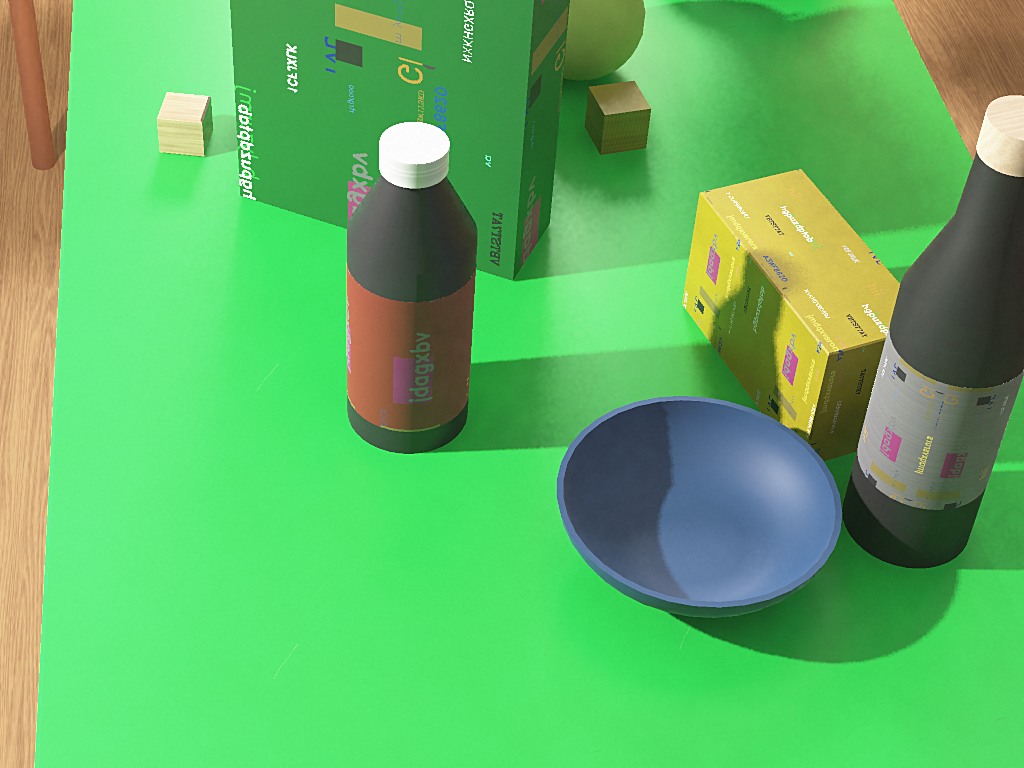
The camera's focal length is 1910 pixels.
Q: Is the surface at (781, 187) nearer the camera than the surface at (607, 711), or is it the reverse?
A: surface at (607, 711)
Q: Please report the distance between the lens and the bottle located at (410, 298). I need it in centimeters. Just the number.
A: 83.9
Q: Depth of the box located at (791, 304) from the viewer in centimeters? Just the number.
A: 88.6
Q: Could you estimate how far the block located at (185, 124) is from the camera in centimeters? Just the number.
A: 104.8
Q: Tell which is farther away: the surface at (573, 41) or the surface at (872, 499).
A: surface at (573, 41)
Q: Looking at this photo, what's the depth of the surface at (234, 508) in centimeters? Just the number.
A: 87.6
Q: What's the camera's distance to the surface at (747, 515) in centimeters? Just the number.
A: 88.6
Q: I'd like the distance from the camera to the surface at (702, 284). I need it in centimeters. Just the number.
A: 96.7
